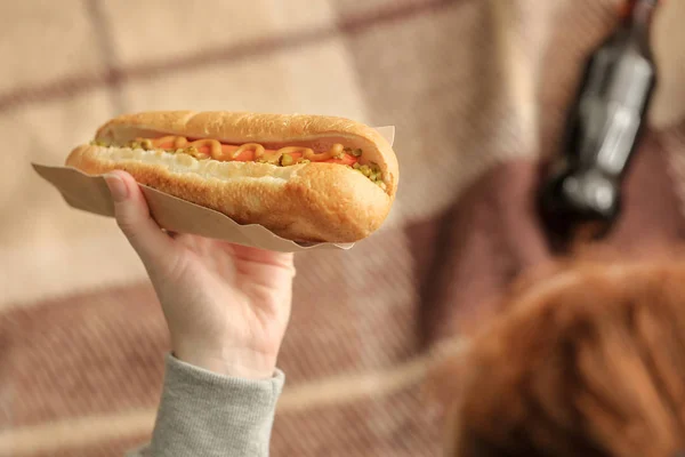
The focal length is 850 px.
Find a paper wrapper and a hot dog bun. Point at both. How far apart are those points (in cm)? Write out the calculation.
Paper wrapper: at (172, 208), depth ≈ 44.6 cm
Hot dog bun: at (258, 182), depth ≈ 42.5 cm
Gap across the image ≈ 4.9 cm
Depth gap = 44.6 - 42.5 = 2.1 cm
Straight-line distance = √(gap across the image² + depth gap²) = √(4.9² + 2.1²) = 5.3 cm
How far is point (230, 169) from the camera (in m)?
0.440
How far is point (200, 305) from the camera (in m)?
0.465
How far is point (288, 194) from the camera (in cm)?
41.3
